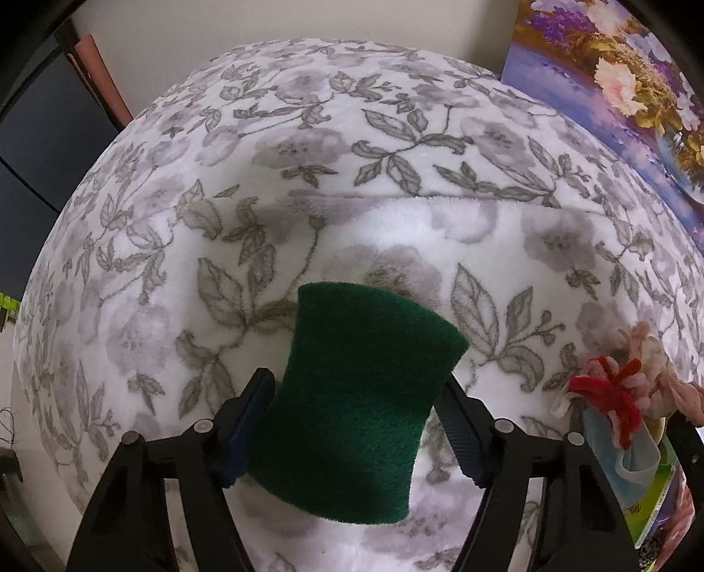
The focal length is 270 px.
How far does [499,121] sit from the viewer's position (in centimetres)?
18.7

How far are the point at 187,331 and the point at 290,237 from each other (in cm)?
8.5

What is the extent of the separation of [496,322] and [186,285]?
18.6 cm

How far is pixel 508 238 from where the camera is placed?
0.473 feet

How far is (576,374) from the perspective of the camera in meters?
0.118

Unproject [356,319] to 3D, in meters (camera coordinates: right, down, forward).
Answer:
(0.002, 0.007, 0.104)

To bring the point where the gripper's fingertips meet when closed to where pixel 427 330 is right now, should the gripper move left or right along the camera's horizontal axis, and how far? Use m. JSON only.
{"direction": "right", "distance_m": 0.030}

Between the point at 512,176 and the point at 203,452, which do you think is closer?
the point at 203,452

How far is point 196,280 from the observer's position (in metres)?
0.149

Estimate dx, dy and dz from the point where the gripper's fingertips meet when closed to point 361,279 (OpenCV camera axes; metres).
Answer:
(0.006, -0.047, 0.012)

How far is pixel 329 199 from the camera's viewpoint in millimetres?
146

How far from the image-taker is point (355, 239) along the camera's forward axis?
14.8 centimetres

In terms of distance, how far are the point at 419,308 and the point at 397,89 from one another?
0.239 m

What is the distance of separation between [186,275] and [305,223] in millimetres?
84

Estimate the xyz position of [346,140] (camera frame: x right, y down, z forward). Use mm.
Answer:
(-3, -124, 181)

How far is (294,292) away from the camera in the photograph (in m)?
0.143

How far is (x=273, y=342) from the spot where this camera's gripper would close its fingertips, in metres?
0.043

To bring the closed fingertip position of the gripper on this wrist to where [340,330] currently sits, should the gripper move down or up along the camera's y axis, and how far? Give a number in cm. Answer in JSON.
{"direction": "up", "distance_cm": 2.4}

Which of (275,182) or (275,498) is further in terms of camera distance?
(275,182)

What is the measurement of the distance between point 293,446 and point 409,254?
0.368ft

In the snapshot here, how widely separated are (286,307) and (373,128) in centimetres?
15.8

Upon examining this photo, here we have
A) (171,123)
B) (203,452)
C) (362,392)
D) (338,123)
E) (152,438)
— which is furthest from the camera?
(171,123)

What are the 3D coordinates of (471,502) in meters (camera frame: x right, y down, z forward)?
(0.064, 0.106, 0.103)

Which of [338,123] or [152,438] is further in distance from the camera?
[338,123]

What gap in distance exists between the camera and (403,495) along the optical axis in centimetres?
8.6

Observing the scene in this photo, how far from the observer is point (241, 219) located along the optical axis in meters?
0.153

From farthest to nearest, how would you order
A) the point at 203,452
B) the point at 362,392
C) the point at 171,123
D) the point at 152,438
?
the point at 171,123 → the point at 152,438 → the point at 362,392 → the point at 203,452
